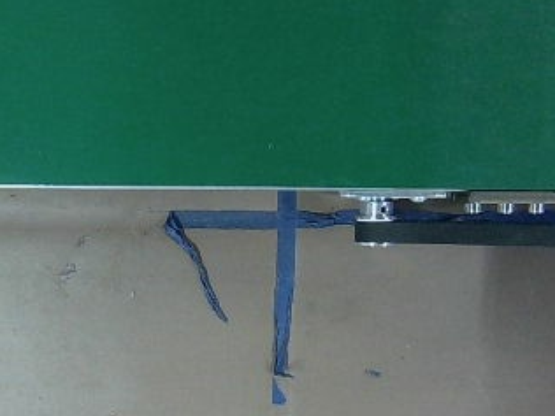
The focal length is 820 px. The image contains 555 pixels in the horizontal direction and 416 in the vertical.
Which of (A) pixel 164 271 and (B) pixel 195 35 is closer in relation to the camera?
(B) pixel 195 35

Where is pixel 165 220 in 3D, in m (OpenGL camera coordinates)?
(-0.060, -0.006, -0.436)

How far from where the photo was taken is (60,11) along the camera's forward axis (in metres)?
0.359

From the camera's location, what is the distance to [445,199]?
0.395 m

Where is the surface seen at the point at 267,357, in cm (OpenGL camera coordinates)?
(-0.5, -8.1, -44.4)

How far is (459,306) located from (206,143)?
0.176 metres

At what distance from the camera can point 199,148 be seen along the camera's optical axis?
14.43 inches

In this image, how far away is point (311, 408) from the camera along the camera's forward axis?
44.7 centimetres

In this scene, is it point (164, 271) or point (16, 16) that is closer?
point (16, 16)

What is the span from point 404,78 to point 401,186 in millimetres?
48

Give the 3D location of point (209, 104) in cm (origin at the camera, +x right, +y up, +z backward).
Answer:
(-3.0, 4.6, -36.7)

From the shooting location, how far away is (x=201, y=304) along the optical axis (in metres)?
0.439

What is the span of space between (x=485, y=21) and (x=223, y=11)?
0.375 ft

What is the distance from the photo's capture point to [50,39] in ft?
1.178

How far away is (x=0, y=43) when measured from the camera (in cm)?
35.7

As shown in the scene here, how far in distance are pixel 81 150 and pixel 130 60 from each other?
0.045 metres

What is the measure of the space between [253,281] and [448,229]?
0.107m

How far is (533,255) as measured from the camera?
1.500 feet

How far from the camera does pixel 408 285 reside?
17.74 inches

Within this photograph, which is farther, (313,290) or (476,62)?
(313,290)

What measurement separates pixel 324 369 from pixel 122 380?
11.1 centimetres
